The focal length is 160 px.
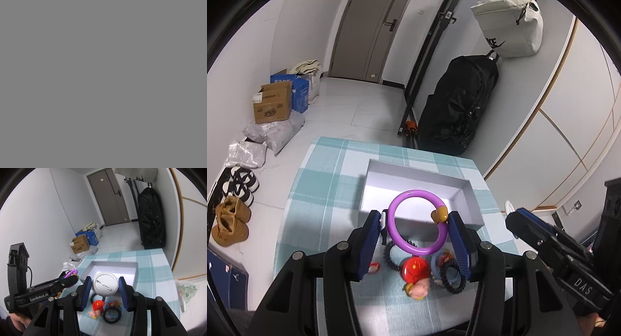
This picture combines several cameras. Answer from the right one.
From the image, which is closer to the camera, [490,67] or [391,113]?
[490,67]

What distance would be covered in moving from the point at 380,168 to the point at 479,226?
179 millimetres

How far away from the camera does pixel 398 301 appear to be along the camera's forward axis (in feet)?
0.52

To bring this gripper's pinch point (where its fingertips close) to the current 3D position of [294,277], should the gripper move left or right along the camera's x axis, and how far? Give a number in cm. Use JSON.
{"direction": "left", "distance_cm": 5.4}

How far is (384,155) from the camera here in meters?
0.35

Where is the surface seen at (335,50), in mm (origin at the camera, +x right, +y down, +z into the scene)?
(-1129, -1817, 1557)

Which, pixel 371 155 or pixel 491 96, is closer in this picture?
pixel 371 155

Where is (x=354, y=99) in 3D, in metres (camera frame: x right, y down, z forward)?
(-0.632, -0.822, 1.479)

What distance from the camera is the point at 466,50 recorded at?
25.62 inches

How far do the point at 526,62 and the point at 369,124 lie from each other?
1.16 metres

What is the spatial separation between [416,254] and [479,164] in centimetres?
51.3

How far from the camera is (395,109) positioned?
1593 millimetres

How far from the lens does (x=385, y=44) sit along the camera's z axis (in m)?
1.65

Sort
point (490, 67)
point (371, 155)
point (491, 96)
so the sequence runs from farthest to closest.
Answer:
point (491, 96) → point (490, 67) → point (371, 155)

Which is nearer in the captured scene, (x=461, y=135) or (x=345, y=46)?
(x=461, y=135)

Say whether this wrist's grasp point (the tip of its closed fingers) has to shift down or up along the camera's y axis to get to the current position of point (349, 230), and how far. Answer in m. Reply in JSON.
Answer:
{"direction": "down", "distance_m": 0.044}

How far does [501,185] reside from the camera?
59.9cm

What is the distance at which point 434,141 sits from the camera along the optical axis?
596 millimetres

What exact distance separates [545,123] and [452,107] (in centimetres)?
33.5

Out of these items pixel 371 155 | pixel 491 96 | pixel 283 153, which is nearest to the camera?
pixel 371 155

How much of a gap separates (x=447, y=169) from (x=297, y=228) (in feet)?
1.13

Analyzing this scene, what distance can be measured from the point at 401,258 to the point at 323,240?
4.46 inches

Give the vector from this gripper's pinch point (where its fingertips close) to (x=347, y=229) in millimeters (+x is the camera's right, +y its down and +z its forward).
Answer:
(-96, 43, 78)

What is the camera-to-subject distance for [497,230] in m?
0.30

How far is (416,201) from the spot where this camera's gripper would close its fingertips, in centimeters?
15.7

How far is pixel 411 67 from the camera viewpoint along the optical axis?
199.0cm

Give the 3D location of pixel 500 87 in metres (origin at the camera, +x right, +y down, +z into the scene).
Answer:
(0.310, -0.318, 0.446)
